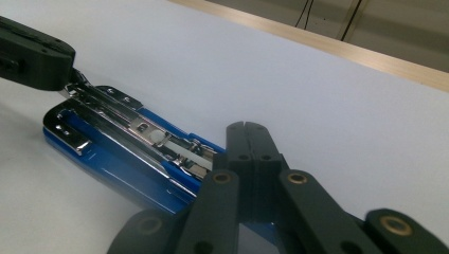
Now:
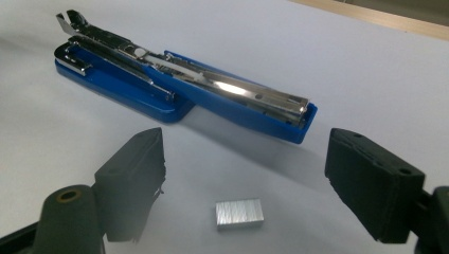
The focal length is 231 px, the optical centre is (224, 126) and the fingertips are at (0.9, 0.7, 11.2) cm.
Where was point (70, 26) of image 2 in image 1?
[66, 89]
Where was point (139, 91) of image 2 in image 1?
[152, 183]
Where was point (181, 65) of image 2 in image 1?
[210, 157]
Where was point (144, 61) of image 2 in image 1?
[163, 151]
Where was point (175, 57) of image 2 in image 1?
[203, 146]
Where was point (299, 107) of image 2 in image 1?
out of view
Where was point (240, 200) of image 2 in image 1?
out of view
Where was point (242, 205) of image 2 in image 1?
out of view
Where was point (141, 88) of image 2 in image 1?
[155, 179]
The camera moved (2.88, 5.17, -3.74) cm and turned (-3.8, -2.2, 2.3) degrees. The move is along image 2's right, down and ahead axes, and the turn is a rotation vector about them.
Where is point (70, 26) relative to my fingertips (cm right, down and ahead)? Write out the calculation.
Match in image 1: (66, 89)
Lens distortion: small
Without the rotation = (66, 89) rotated by (3.8, 2.2, -2.3) degrees = (75, 80)
Disparity in y = 80 − 26 = 54 px
Pixels from centre = 80 − 126 = -46 px
Depth = (focal length × move down − pixels from centre × move ahead) / disparity = (231 × 5.17 − (-46) × (-3.74)) / 54 = (1194.27 − 172.04) / 54 = 1022.23 / 54 = 18.9 cm
Right of the camera ≈ -12.7 cm
Down from the camera ≈ -8.3 cm
Offset = (right, down, depth) − fingertips = (-12.7, -8.3, 18.9) − (0.9, 0.7, 11.2) = (-13.6, -9.0, 7.7) cm
Would the fingertips close on that exact spot? no
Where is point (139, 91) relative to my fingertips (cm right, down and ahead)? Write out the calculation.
Match in image 1: (152, 183)
Lens distortion: small
Without the rotation = (152, 183) rotated by (3.8, 2.2, -2.3) degrees = (165, 169)
Disparity in y = 169 − 91 = 78 px
Pixels from centre = 169 − 126 = 43 px
Depth = (focal length × move down − pixels from centre × move ahead) / disparity = (231 × 5.17 − 43 × (-3.74)) / 78 = (1194.27 − (-160.82)) / 78 = 1355.09 / 78 = 17.4 cm
Right of the camera = (x − centre x) × depth / focal length = (139 − 224) × 17.4 / 231 = -6.4 cm
Down from the camera = (y − centre y) × depth / focal length = (91 − 126) × 17.4 / 231 = -2.6 cm
Offset = (right, down, depth) − fingertips = (-6.4, -2.6, 17.4) − (0.9, 0.7, 11.2) = (-7.3, -3.3, 6.2) cm
Would the fingertips close on that exact spot? no
